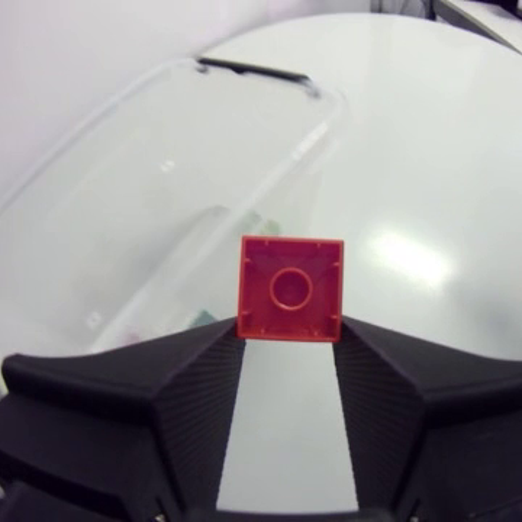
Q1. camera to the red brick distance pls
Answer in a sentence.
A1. The red brick sits about 10 cm away.

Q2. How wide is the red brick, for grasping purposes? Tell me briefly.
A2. Just about 3 cm.

